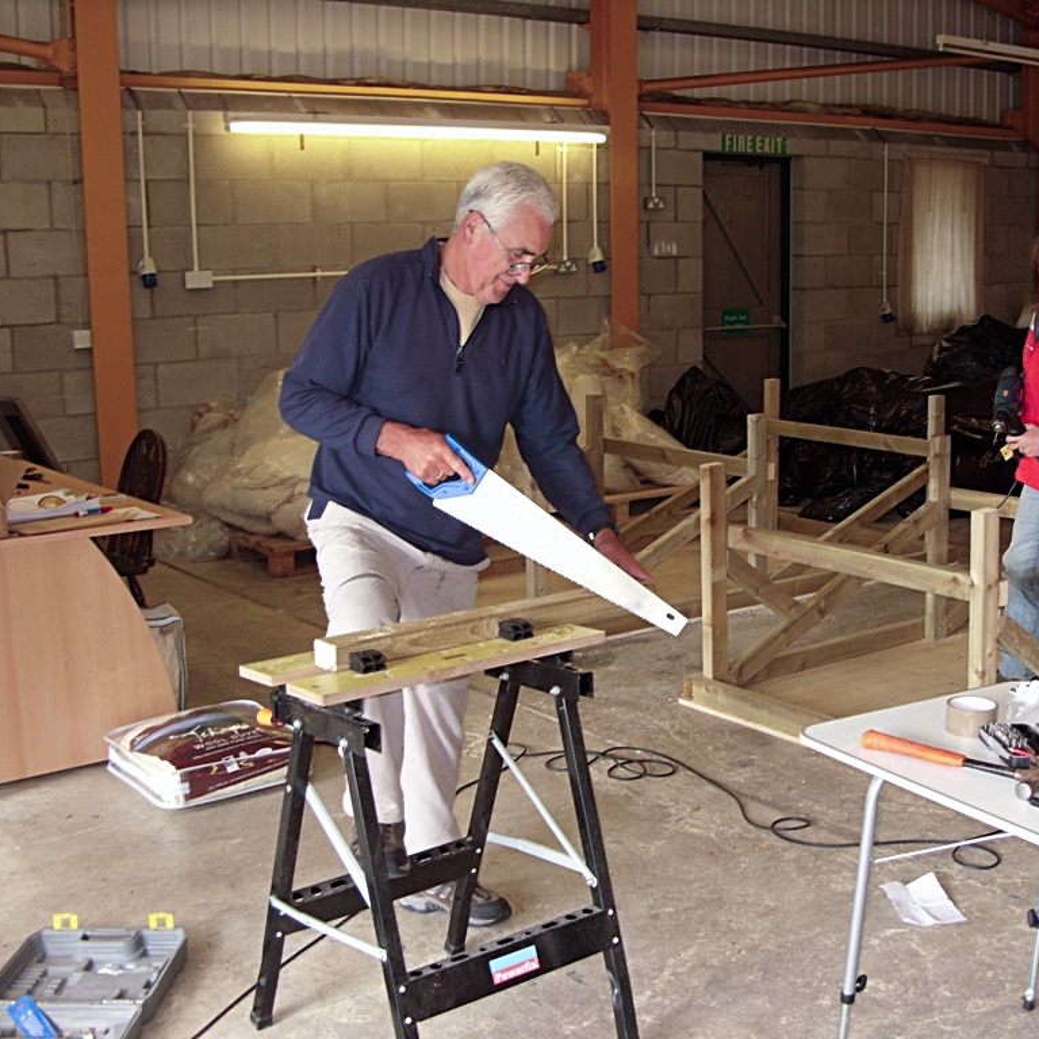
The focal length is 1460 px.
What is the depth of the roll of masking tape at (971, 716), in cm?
269.9
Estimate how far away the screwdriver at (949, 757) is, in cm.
255.1
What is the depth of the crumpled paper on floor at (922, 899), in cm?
373.4
